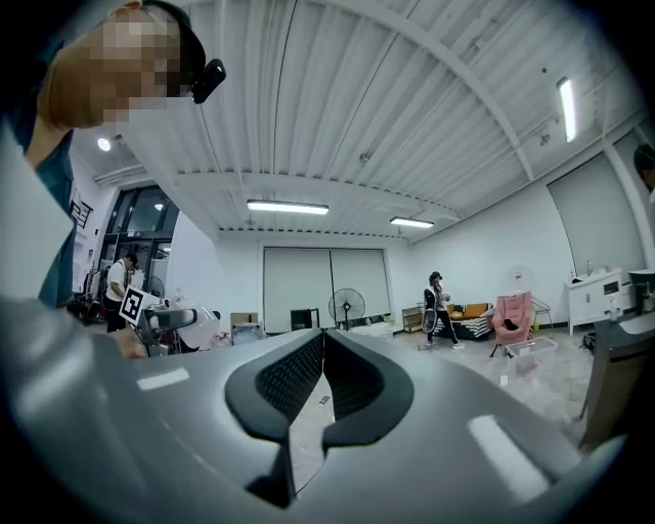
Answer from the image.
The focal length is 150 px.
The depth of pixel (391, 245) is 4.8 m.
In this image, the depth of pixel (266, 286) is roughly 3.6 m.
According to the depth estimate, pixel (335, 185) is 2.2 m from the camera.
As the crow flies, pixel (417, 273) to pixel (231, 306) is 5.4 m.
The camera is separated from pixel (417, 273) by 4.6 m.
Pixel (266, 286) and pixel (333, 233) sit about 2.2 m from each other.
